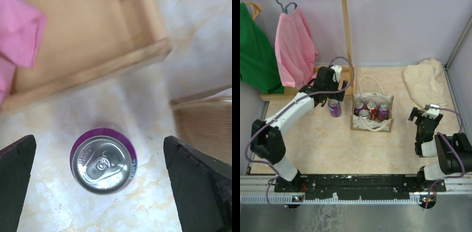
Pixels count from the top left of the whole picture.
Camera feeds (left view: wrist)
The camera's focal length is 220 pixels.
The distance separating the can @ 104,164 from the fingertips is five centimetres.
